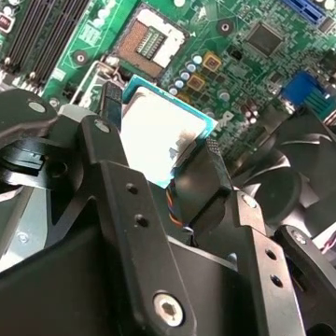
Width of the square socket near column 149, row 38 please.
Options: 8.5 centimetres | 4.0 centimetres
4.0 centimetres
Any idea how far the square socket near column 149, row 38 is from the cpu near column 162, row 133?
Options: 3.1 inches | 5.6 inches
5.6 inches
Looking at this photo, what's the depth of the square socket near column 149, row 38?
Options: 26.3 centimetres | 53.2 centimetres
26.3 centimetres
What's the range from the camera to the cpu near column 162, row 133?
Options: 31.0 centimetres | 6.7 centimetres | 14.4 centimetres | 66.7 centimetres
14.4 centimetres
